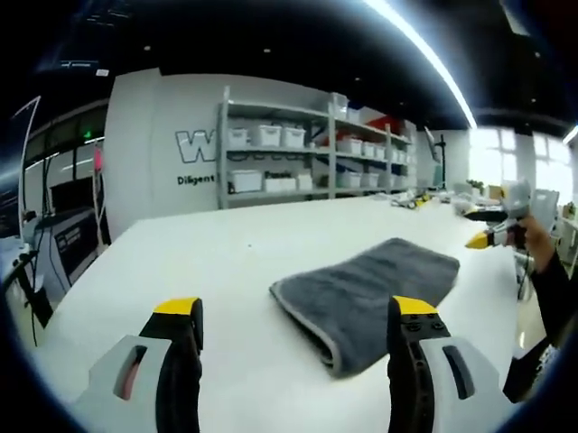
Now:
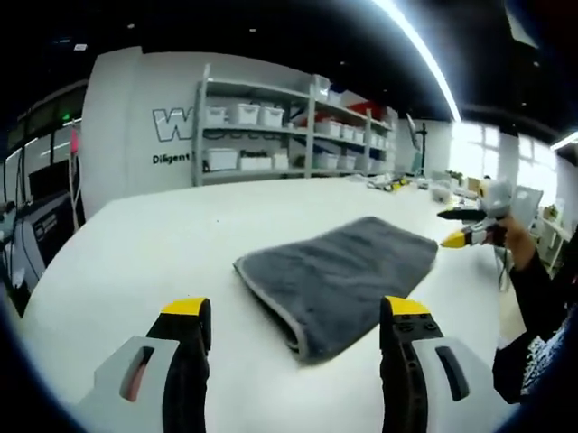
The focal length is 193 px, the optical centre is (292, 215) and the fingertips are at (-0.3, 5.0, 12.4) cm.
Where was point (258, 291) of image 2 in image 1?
[295, 313]
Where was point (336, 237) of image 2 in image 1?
[363, 261]
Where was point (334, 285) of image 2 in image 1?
[363, 307]
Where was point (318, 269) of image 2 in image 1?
[348, 292]
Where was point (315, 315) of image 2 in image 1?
[347, 335]
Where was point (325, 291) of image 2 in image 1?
[355, 313]
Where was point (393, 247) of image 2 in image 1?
[416, 267]
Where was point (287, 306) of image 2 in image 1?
[322, 326]
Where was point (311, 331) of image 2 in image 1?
[344, 348]
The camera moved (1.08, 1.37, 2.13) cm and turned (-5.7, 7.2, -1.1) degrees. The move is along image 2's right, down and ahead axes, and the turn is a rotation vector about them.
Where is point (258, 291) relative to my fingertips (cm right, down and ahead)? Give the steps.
In image 1: (295, 313)
Lens distortion: too large to triangulate
Estimated depth: about 20.5 cm
Right of the camera: about -3.8 cm
Down from the camera: about 8.7 cm
From the fingertips = (right, down, depth) - fingertips = (-3.8, 8.7, 20.5) - (-0.3, 5.0, 12.4) = (-3.5, 3.7, 8.1) cm
Between the fingers? no
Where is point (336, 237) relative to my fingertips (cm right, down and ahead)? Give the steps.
In image 1: (363, 261)
Lens distortion: small
With the camera's turn undone = (363, 261) rotated by (5.7, -7.2, 1.1) degrees = (335, 241)
Disparity in y = 241 - 237 = 4 px, too small to triangulate
Estimated depth: about 33.9 cm
Right of the camera: about 8.0 cm
Down from the camera: about 4.0 cm
From the fingertips = (right, down, depth) - fingertips = (8.0, 4.0, 33.9) - (-0.3, 5.0, 12.4) = (8.3, -1.0, 21.5) cm
Between the fingers? no
